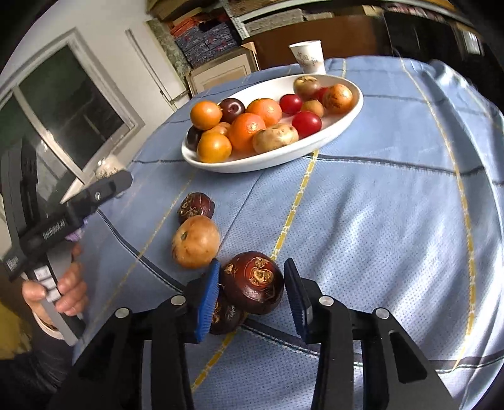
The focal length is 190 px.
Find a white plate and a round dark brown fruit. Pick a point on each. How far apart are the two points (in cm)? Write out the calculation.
White plate: pixel (273, 89), depth ≈ 30.1 cm
Round dark brown fruit: pixel (251, 281), depth ≈ 11.0 cm
Difference across the image ≈ 27.2 cm
Depth difference = 30.1 − 11.0 = 19.1 cm
Distance = √(difference across the image² + depth difference²) = √(27.2² + 19.1²) = 33.2 cm
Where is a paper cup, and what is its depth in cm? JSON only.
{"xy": [308, 54], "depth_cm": 29.6}
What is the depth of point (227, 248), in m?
0.166
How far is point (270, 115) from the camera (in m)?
0.212
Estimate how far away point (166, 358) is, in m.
0.045
